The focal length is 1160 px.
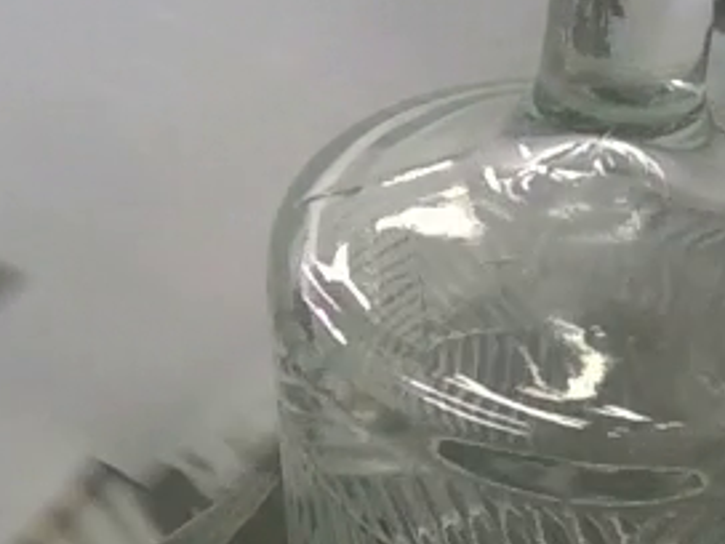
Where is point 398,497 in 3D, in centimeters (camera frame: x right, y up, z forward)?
(0.4, -2.1, 10.6)

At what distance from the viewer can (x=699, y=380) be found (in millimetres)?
97

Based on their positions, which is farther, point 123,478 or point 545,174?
point 123,478

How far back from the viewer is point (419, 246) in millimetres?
108

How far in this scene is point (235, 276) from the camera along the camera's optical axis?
86.1 centimetres

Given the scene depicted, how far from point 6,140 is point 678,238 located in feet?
2.26

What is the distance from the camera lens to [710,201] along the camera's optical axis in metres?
0.10

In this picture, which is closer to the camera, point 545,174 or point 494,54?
point 545,174

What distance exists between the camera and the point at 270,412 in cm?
83.5

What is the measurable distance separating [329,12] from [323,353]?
2.411 feet

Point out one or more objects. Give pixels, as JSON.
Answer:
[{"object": "clear ribbed wine glass", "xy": [579, 470]}]

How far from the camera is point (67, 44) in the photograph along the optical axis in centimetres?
74.2

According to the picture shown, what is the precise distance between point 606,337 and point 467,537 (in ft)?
0.07

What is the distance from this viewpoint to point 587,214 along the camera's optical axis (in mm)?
105

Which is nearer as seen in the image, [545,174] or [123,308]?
[545,174]

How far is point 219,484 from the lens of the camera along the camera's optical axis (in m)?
0.82

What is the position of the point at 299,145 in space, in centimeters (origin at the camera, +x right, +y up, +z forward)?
(-3.9, 8.8, 84.6)
